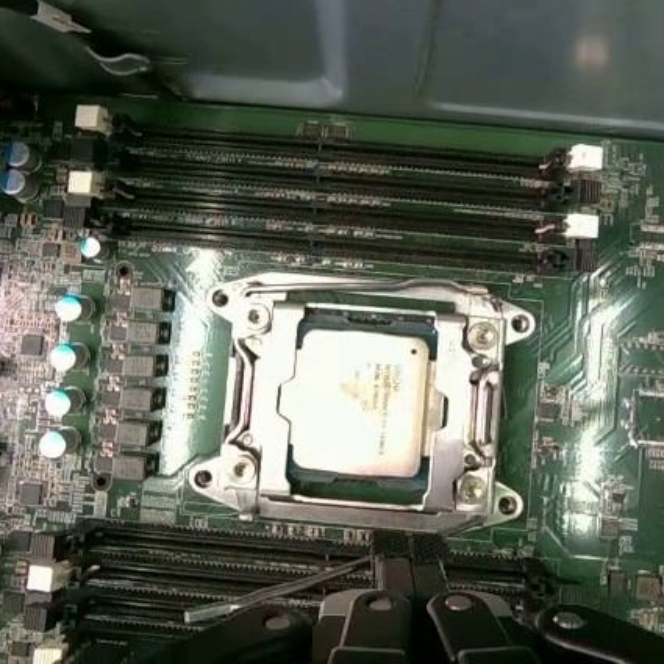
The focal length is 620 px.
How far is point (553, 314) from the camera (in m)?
0.19
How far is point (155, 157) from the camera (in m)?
0.20
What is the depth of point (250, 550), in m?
0.19
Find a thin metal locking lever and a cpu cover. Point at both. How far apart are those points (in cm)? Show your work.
Thin metal locking lever: at (277, 592), depth ≈ 17.9 cm
Cpu cover: at (481, 410), depth ≈ 18.6 cm
Offset across the image ≈ 8.0 cm
Depth offset = 18.6 − 17.9 = 0.7 cm
Total distance = √(offset across the image² + depth offset²) = √(8.0² + 0.7²) = 8.0 cm
